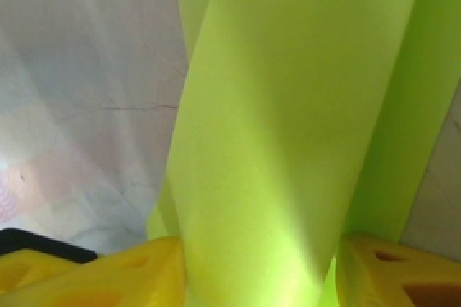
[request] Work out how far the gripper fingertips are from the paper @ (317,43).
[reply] 5 centimeters, roughly.
